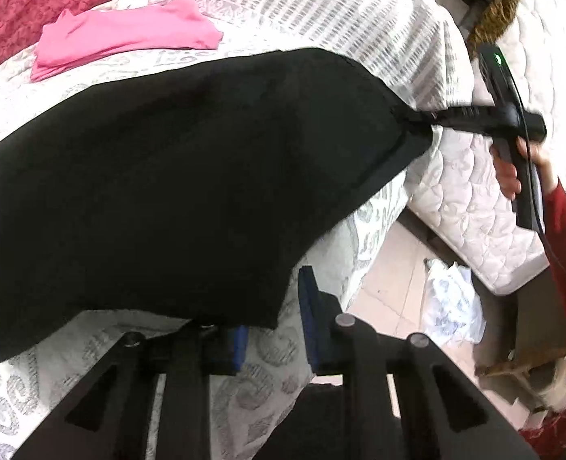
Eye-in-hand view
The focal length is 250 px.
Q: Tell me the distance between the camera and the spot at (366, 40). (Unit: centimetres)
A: 27.3 cm, roughly.
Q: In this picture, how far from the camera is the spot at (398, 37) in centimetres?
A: 25.6 cm or so.
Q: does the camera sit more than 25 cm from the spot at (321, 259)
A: no
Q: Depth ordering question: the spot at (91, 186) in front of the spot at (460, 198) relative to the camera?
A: yes
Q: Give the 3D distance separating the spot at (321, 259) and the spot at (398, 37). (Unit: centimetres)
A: I get 35.0 cm.
